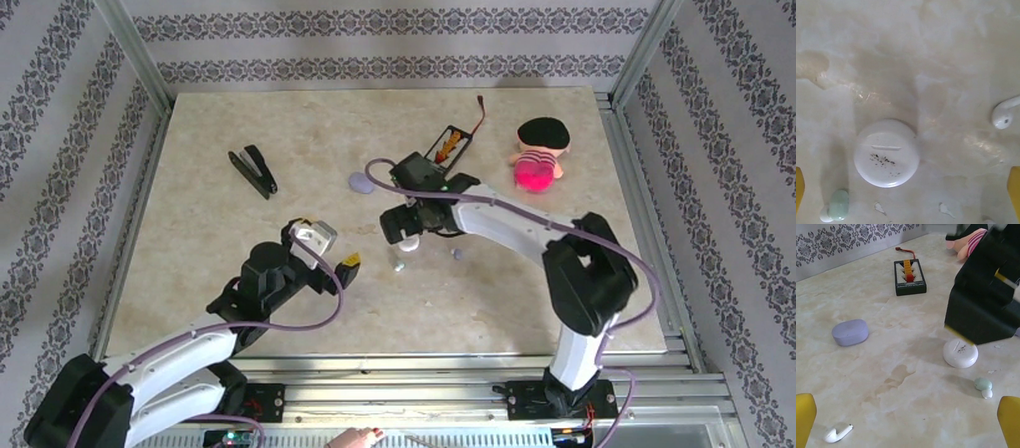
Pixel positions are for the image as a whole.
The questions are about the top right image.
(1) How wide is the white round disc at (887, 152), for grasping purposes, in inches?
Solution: Probably around 1.8 in.
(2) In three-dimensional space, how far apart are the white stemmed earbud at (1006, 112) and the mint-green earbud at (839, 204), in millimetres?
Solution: approx 144 mm
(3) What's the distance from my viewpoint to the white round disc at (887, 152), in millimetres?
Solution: Depth: 148 mm.
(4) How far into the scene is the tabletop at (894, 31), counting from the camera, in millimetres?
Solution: Estimated at 168 mm.
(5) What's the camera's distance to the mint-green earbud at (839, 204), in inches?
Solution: Roughly 6.1 in.
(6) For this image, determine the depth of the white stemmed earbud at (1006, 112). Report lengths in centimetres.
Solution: It's roughly 16.0 cm from the lens.
